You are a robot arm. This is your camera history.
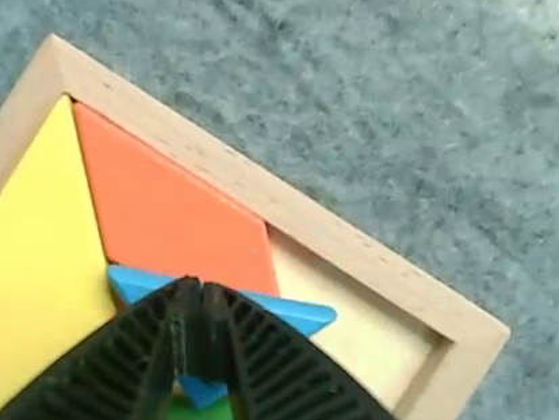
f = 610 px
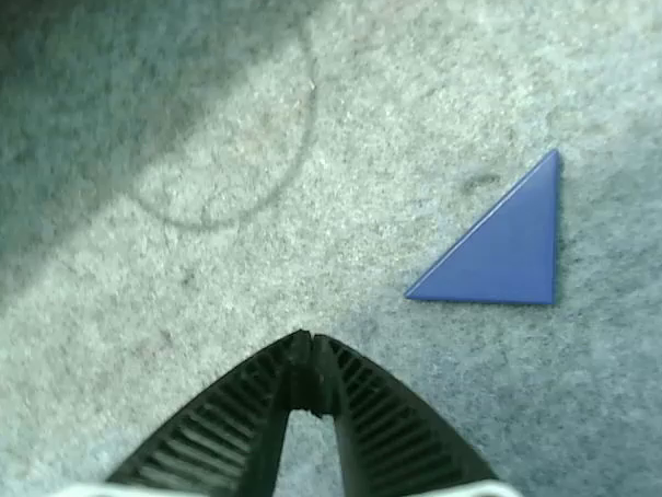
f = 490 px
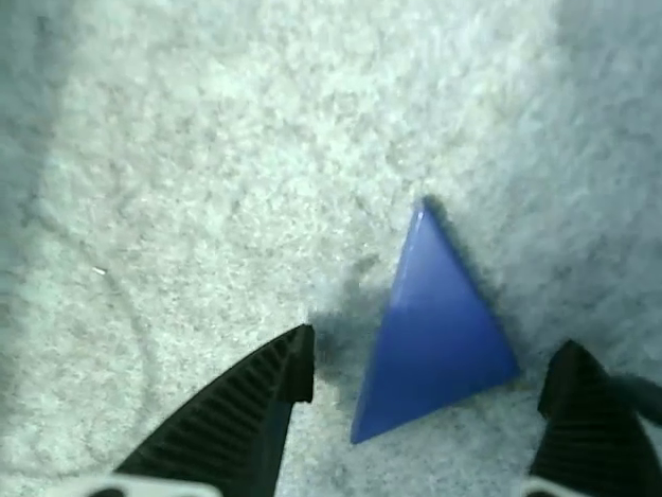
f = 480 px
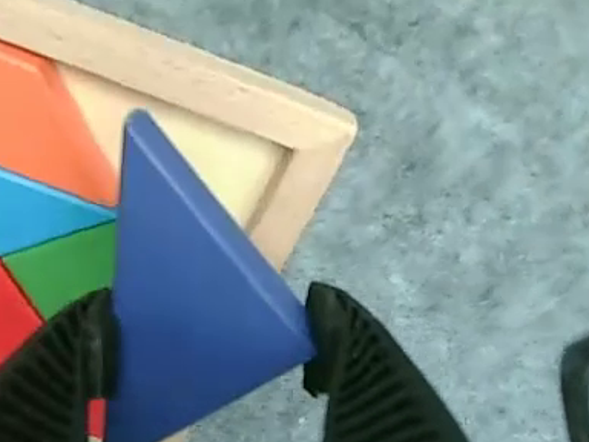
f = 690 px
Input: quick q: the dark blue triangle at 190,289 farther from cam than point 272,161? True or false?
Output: False
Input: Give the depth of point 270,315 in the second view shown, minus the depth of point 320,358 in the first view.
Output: 0.087 metres
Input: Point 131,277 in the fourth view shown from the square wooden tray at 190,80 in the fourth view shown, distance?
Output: About 0.041 metres
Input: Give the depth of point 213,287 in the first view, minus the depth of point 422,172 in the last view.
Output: -0.031 metres
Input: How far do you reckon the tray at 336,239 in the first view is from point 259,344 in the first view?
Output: About 0.038 metres
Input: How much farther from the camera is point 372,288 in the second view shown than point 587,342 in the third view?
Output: 0.061 metres
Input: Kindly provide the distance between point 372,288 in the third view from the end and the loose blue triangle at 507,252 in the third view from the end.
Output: About 0.048 metres
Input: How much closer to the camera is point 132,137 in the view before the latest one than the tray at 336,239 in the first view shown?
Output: 0.021 metres
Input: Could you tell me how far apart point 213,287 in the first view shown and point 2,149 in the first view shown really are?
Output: About 0.055 metres
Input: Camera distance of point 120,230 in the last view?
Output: About 0.113 metres
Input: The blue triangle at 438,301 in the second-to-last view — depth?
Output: About 0.109 metres
